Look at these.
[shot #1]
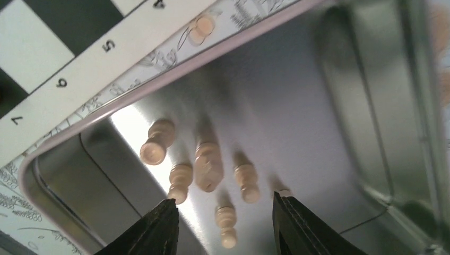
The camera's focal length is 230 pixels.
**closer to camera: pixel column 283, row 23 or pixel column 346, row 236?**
It looks like pixel column 283, row 23 is nearer.

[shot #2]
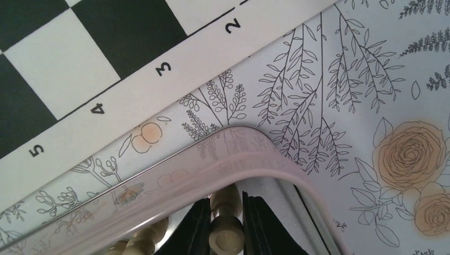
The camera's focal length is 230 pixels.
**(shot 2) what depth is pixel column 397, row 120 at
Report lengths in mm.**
118 millimetres, roughly.

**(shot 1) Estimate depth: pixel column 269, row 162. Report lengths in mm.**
The depth is 165 millimetres.

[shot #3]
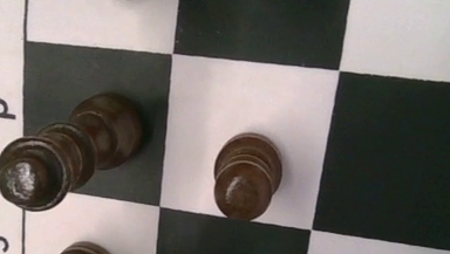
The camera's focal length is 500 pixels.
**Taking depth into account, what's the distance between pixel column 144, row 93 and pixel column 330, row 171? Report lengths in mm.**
Estimated: 47 millimetres.

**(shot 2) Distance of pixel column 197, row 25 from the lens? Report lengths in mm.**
It's about 104 millimetres away.

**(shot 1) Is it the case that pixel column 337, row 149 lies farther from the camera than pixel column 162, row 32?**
yes

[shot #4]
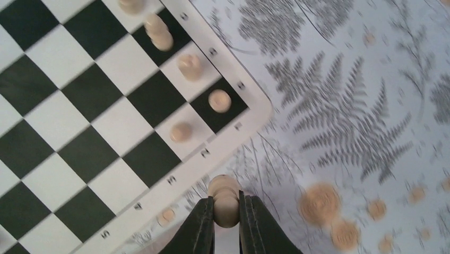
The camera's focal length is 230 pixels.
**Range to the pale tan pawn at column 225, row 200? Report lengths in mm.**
Maybe 92 millimetres.

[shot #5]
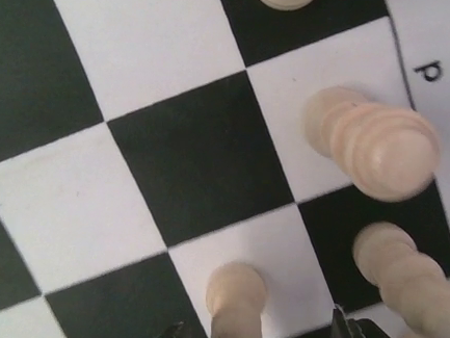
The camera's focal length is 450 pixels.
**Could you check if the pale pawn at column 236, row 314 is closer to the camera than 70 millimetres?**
no

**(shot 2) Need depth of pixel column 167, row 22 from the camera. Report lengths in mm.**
Looks like 103 millimetres.

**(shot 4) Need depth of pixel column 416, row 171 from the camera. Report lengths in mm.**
It's roughly 217 millimetres from the lens.

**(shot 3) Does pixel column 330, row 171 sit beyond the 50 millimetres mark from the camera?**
yes

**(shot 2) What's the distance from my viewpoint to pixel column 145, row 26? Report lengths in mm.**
I'd estimate 102 millimetres.

